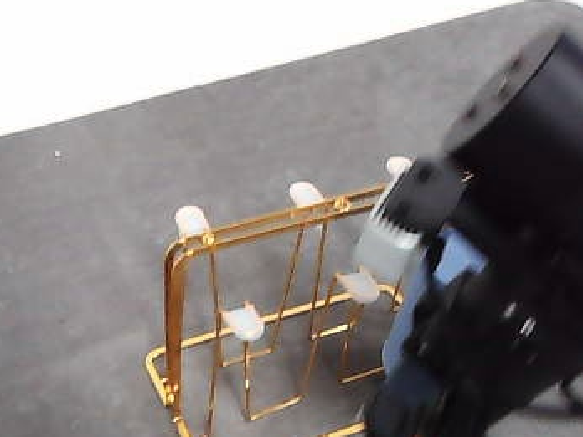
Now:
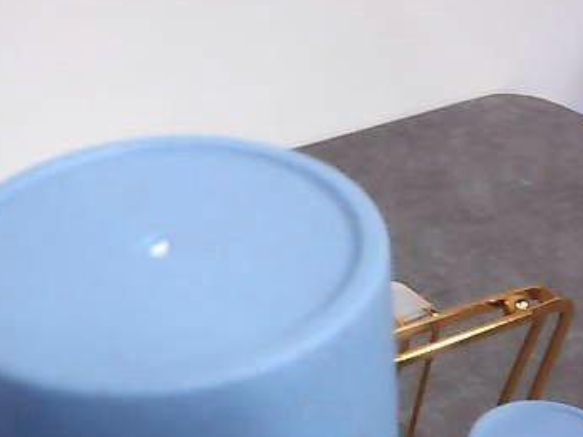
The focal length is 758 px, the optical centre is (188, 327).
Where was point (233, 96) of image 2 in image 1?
[310, 0]
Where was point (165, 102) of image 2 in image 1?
[255, 6]
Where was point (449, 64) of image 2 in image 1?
out of view
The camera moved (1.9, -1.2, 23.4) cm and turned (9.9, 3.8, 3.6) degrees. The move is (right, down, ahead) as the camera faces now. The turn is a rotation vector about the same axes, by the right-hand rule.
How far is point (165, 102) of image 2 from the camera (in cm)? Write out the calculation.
Same point in image 1: (255, 6)
Lens distortion: small
With the camera's turn undone = (255, 6) rotated by (-9.9, -3.8, -3.6) degrees = (187, 150)
Shift in y = 150 - 102 = 48 px
Pixels from centre = 150 - 327 = -177 px
Depth = (focal length * move down - pixels from centre * move ahead) / shift = (758 * (-1.2) - (-177) * 23.4) / 48 = (-909.6 - (-4141.8)) / 48 = 3232.2 / 48 = 67.3 cm
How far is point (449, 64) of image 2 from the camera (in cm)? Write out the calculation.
Same point in image 1: out of view, so can't triangulate
Depth by eye ≈ 81.8 cm
